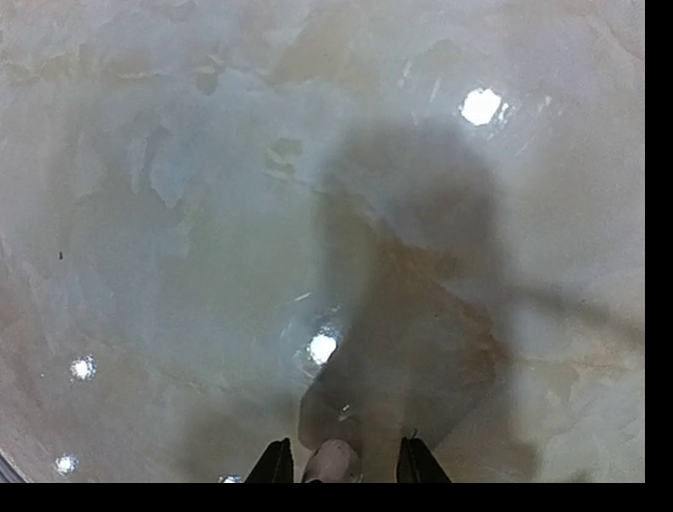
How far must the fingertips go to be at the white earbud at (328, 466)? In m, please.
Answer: Looks like 0.005 metres.
